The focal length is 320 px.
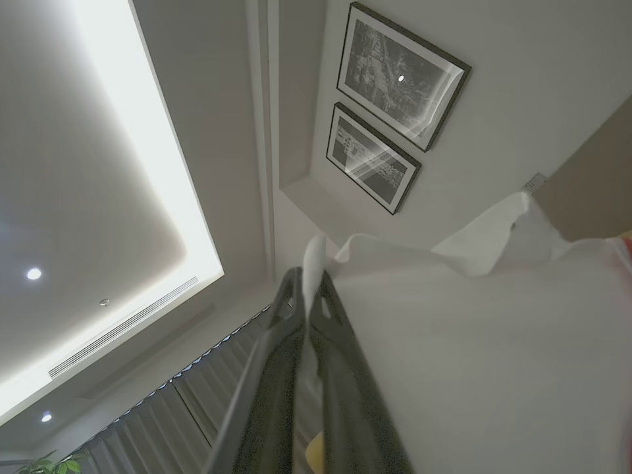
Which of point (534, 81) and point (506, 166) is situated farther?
point (506, 166)

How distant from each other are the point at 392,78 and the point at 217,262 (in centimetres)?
213.7

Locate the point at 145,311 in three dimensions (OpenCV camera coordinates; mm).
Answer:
(-1541, 674, 2808)

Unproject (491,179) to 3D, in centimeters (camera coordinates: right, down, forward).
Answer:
(74.4, -24.4, 139.3)

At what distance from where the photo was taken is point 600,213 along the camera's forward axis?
886 mm

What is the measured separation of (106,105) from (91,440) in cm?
316.3

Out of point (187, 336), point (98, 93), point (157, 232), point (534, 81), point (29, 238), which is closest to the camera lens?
point (534, 81)

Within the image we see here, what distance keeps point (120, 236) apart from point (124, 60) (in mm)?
1150

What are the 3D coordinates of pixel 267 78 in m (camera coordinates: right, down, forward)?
(-0.261, -0.855, 1.751)

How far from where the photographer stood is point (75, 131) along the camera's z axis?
149.1 centimetres

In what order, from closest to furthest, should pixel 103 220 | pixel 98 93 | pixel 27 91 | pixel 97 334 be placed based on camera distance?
pixel 27 91, pixel 98 93, pixel 103 220, pixel 97 334

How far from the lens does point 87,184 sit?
171.5 centimetres

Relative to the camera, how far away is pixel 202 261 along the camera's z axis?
292.2 cm

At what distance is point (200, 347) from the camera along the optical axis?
3.427 meters

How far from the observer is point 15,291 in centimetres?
184.3

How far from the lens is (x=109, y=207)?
190.9 cm

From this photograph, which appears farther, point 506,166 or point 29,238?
point 29,238

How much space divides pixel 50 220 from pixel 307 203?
155.1cm

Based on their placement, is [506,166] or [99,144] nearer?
[506,166]

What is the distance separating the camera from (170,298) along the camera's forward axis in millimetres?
2906

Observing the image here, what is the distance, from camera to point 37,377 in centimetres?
241.7

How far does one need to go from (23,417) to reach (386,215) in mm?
3345

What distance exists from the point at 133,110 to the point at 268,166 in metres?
0.890
